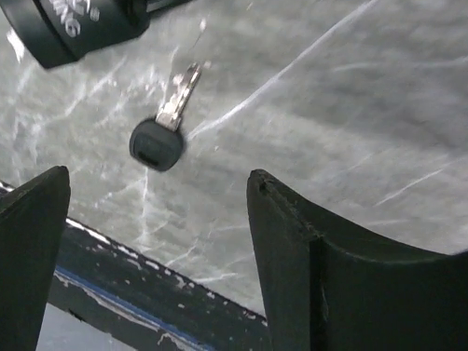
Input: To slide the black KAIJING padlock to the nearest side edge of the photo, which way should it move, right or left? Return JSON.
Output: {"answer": "left"}
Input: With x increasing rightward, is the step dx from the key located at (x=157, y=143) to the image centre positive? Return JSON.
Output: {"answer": "yes"}
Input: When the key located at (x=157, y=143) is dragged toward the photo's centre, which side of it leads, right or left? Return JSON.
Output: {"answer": "right"}
